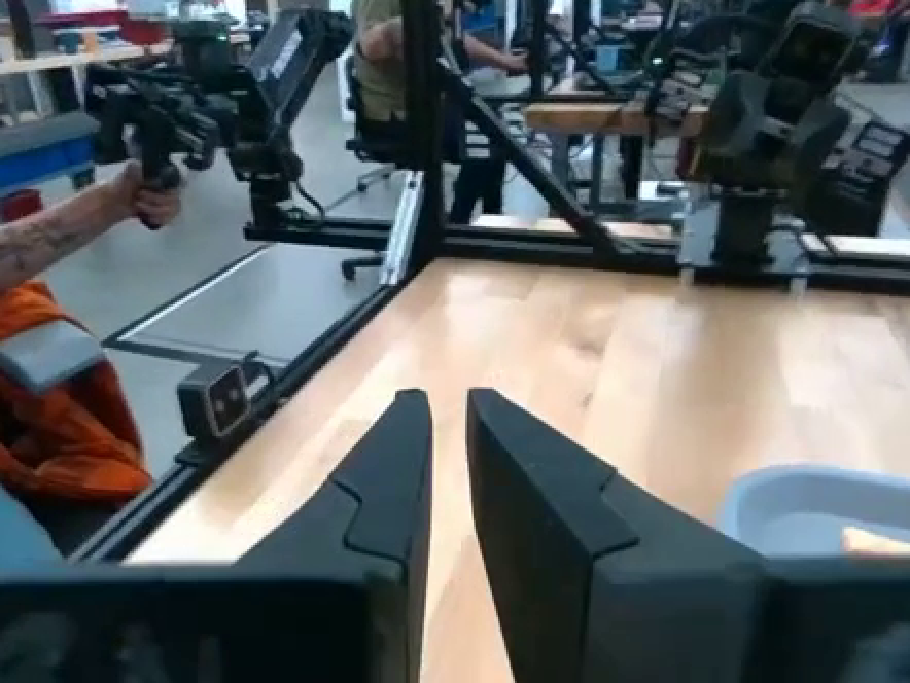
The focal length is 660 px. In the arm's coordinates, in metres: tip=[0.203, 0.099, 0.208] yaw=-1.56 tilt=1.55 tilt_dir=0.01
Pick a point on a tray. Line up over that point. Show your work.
Tray: pixel (890, 509)
Going straight down, the gripper lands: below the image
Error right in the image ≈ 0.259 m
Error up in the image ≈ 0.214 m
Image right, in the arm's axes = (cos(yaw), sin(yaw)) = (cos(-1.56), sin(-1.56)) = (0.011, -1.000)
Image up, in the arm's axes = (-sin(yaw), cos(yaw)) = (1.000, 0.011)
Move = error right × image right + error up × image up = 0.259 × (0.011, -1.000) + 0.214 × (1.000, 0.011) = (0.217, -0.257) m
New position = tip + move = (0.203, 0.099) + (0.217, -0.257) = (0.420, -0.158) m
Distance to move = √(0.217² + (-0.257)²) = 0.336 m
Lined up to begin with (within 0.02 m)? 0.336 ≥ 0.02, so no
